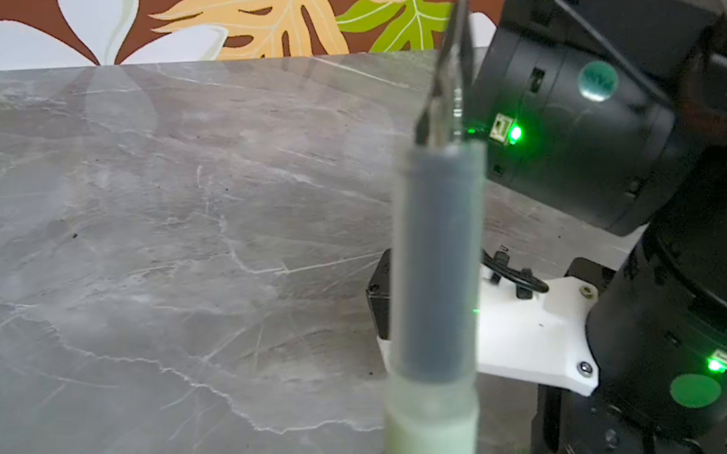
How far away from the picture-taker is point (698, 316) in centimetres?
14.8

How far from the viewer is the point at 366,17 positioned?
0.60m

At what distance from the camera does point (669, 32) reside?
12.4cm

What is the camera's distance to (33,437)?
0.855 feet

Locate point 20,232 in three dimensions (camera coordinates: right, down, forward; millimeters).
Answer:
(-215, 2, 352)

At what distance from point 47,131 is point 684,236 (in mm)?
450

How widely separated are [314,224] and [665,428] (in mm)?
268

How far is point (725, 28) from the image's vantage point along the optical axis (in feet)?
0.38

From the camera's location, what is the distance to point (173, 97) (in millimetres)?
490

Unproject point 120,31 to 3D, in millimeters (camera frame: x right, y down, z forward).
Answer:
(-227, -175, 511)

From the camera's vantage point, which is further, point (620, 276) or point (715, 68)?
point (620, 276)

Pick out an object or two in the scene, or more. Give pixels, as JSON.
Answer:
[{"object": "grey-green pen", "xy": [437, 320]}]

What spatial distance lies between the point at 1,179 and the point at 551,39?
1.287 ft

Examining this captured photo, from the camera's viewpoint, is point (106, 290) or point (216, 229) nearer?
point (106, 290)

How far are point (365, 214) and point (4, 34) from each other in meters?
0.35

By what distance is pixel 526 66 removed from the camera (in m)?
0.14

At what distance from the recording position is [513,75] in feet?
0.46

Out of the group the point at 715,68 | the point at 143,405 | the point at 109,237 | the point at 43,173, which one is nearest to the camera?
the point at 715,68
